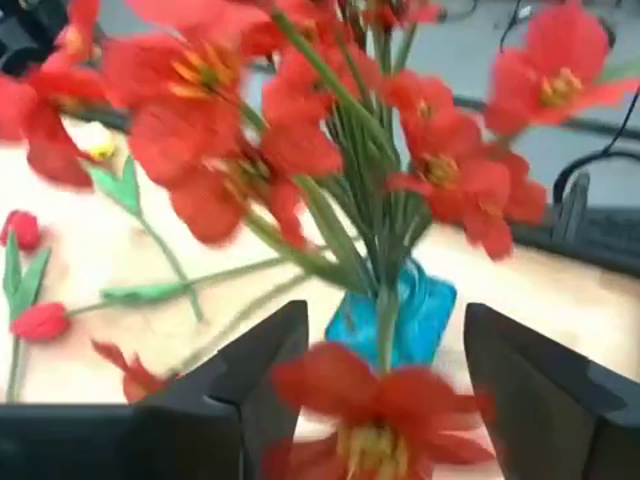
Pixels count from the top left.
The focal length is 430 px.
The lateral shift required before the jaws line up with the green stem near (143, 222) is 9.3 inches left.
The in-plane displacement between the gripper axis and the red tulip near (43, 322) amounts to 11.3 inches left and 5.8 inches down.
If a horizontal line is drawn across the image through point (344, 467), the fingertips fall above it.
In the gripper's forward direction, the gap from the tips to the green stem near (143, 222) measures 13.8 inches.
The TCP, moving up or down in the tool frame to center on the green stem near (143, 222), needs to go 3.5 inches down.
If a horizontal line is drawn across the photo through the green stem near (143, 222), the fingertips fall below it.
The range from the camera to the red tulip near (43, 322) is 15.2 inches.
